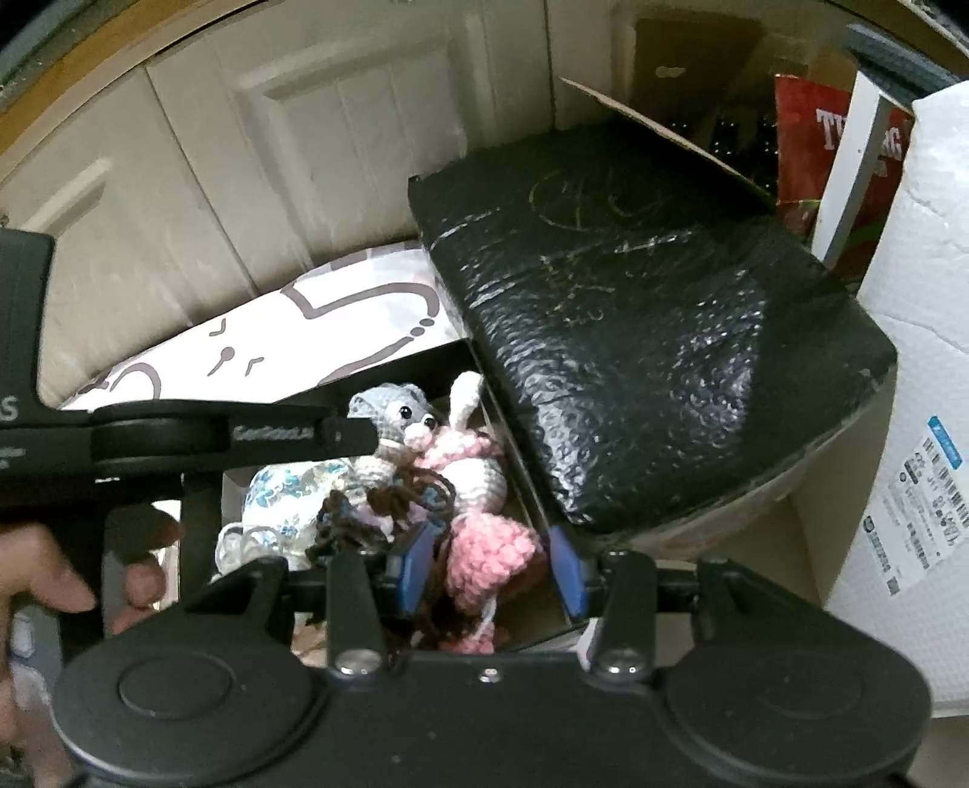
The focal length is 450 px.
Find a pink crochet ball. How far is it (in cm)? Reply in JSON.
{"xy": [492, 548], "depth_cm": 19.6}
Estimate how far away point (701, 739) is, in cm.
3.8
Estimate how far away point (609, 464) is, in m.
0.204
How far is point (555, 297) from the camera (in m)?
0.254
